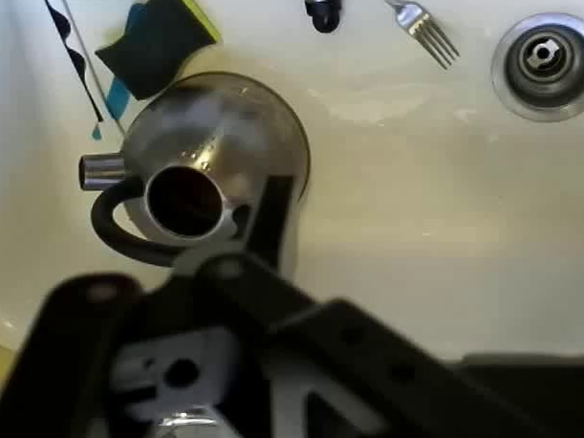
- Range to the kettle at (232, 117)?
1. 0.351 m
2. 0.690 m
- 2
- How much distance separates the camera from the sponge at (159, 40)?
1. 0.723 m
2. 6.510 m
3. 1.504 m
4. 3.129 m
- 1
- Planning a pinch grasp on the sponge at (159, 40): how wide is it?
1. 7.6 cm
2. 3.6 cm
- 1
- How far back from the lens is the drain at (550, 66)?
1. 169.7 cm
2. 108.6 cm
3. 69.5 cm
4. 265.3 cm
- 3
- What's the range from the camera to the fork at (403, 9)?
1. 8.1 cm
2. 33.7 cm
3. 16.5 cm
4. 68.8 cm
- 4
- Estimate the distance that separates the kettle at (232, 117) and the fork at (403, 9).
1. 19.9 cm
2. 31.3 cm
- 1
